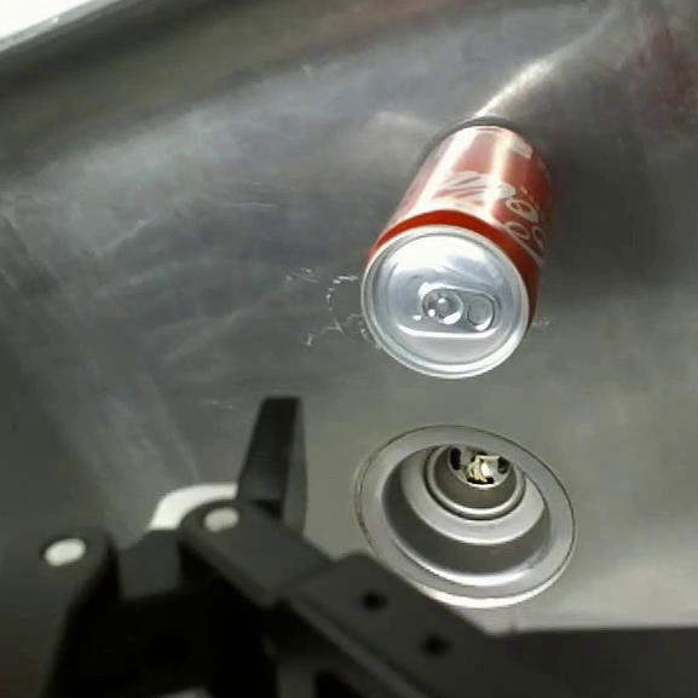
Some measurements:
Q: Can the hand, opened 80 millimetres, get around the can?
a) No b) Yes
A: b
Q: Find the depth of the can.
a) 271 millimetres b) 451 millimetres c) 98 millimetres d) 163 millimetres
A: a
